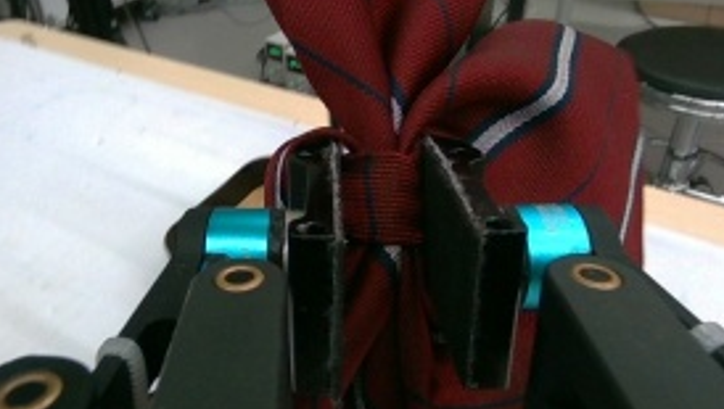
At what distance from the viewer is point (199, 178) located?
0.385 m

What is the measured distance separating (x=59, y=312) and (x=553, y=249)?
287mm

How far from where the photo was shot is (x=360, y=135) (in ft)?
0.323

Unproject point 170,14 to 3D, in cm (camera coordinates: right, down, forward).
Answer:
(-81.3, -80.7, 233.6)

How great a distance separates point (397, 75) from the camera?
9.9 cm

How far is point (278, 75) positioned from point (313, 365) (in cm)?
176.2

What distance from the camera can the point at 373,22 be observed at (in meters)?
0.096

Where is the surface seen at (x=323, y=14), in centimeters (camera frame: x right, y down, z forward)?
(-0.6, -3.1, 9.1)

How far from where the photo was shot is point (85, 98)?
0.476 metres

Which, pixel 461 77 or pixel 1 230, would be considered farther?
pixel 1 230

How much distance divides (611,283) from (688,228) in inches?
13.63

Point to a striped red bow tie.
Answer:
[424,98]

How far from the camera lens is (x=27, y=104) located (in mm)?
468

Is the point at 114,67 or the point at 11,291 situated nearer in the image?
the point at 11,291

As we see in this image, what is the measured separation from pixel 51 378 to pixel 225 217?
0.110 ft

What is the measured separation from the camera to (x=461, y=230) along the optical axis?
0.262ft

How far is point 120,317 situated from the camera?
291mm

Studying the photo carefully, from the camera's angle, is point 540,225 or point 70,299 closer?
point 540,225
